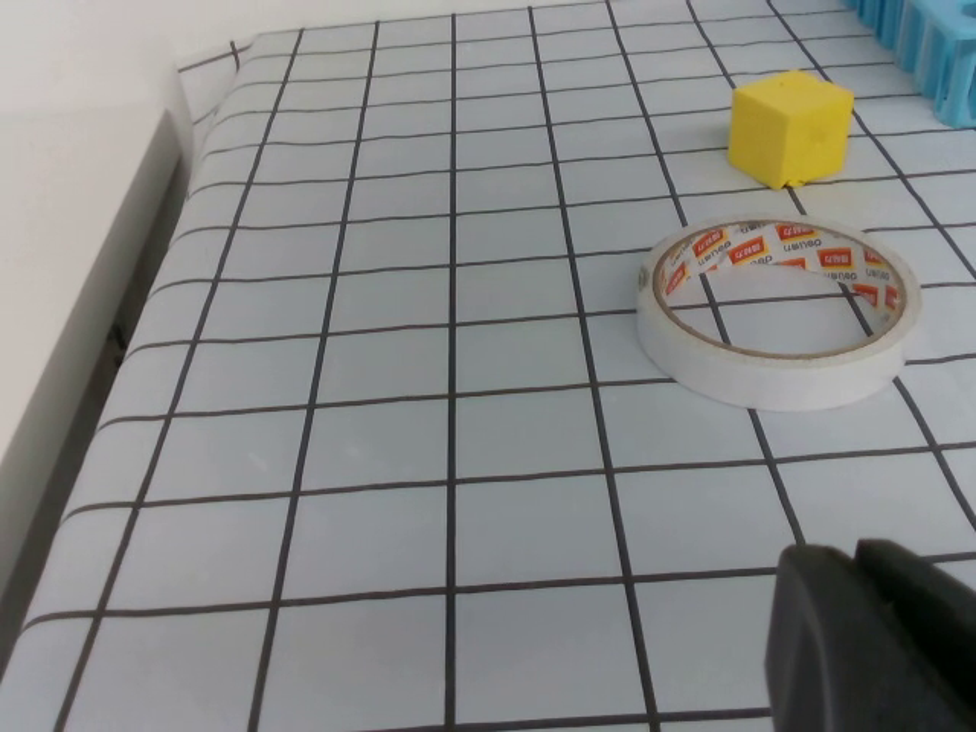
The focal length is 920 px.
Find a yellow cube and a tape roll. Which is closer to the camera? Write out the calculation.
Yellow cube: at (790, 118), depth ≈ 40.6 cm
Tape roll: at (743, 377), depth ≈ 31.3 cm
Comparison: 31.3 < 40.6
Closer to the camera: tape roll
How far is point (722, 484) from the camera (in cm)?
29.4
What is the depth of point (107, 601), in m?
0.275
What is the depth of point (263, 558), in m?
0.284
